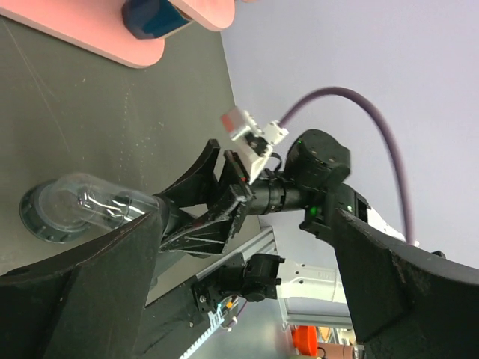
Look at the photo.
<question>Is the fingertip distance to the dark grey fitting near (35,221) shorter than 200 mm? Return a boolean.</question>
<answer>False</answer>
